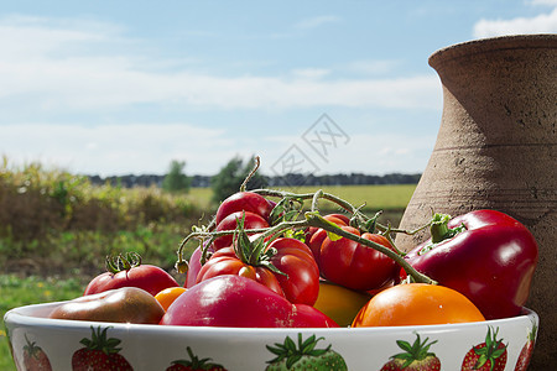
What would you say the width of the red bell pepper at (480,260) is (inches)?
2.5 in, roughly.
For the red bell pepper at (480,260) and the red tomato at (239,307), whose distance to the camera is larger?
The red bell pepper, it's more distant.
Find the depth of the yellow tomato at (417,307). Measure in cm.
Roughly 47.4 cm.
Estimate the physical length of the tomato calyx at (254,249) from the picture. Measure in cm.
Best guess, 3.7 cm.
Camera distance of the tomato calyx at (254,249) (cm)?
Depth: 50.3 cm.
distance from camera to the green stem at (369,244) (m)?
I'd estimate 0.507 m.
